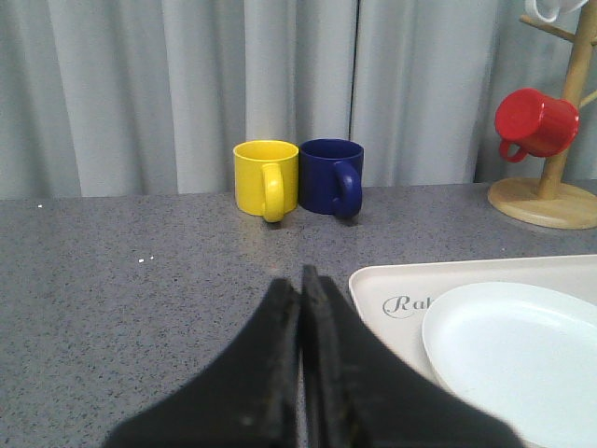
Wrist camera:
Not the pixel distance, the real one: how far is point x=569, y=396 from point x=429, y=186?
0.409 m
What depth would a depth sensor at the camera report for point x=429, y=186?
0.715 m
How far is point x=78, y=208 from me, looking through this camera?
0.632 m
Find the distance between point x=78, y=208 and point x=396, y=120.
0.468 m
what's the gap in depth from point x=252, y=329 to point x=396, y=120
0.589 m
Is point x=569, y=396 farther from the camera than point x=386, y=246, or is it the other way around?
Point x=386, y=246
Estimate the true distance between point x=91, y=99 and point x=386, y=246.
0.432 m
